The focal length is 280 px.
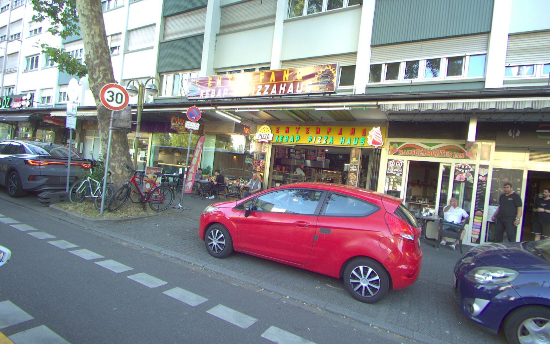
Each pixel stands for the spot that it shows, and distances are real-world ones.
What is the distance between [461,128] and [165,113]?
1130 cm

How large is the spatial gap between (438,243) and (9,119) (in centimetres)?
2531

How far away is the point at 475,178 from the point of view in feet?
26.0

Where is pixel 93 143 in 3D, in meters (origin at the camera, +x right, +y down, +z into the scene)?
(-11.71, -2.25, 18.09)

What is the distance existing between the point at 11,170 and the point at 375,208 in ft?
32.8

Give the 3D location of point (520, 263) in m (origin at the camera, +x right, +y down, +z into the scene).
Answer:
(2.68, 0.88, 3.09)

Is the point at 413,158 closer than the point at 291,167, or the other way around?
the point at 413,158

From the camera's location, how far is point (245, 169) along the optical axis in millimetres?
15387

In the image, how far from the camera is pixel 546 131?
723 cm

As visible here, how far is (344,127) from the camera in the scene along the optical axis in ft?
32.1

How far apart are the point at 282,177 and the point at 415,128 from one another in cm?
747

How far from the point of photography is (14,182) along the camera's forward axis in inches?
314

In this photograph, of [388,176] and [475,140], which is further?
[388,176]

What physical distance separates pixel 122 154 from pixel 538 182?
66.7 feet

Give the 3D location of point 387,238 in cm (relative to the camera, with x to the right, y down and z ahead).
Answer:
(144, 74, 367)

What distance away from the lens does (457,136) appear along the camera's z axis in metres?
8.17

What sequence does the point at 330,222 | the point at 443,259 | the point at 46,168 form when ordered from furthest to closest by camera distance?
the point at 46,168
the point at 443,259
the point at 330,222

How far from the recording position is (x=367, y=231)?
379cm

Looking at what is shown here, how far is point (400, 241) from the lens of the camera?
365 cm

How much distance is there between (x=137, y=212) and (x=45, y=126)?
64.8 ft

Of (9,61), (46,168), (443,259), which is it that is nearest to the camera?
(443,259)

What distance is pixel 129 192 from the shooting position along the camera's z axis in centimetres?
707

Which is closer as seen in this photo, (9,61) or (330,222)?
(330,222)
